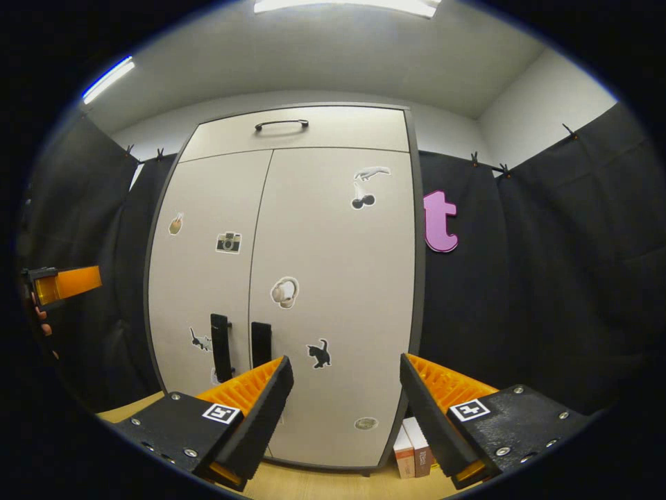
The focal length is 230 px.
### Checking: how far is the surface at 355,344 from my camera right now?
Around 0.306 m.

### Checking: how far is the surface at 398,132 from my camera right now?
Around 0.381 m.

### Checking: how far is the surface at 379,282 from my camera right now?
Around 0.323 m.

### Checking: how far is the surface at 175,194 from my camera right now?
Around 0.367 m.

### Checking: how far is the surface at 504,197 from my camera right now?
Around 0.797 m.

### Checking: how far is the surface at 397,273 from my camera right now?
Around 0.324 m.

